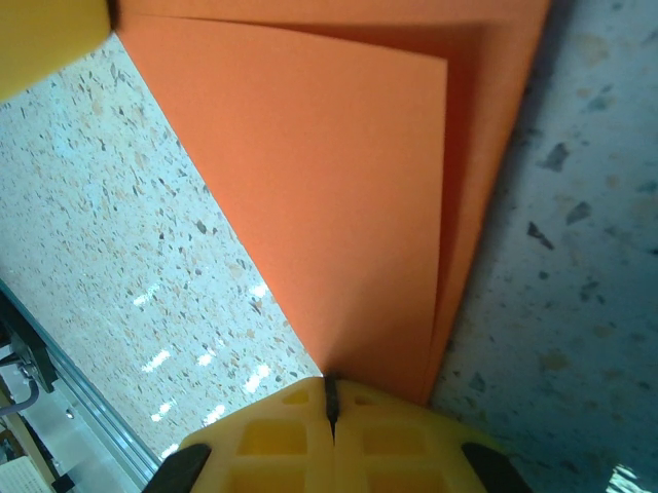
How far is the spot at x=303, y=293 from me, looking through this camera? The spot at x=303, y=293 sits about 85 mm away.
Okay, how far behind the spot at x=469, y=447 does the spot at x=215, y=401 sit? By about 83 mm.
distance from camera to the spot at x=440, y=57? It's 50 mm away.
Can you tell if the spot at x=437, y=362 is more than 50 mm away from the camera? True or false? true
how far is the spot at x=215, y=401 from the spot at x=437, y=362 in real life Somewhere around 101 mm.
distance from camera to the spot at x=174, y=336? Approximately 143 mm.
Can you tell if the spot at x=174, y=57 is more than 55 mm away from the camera? True or false? true
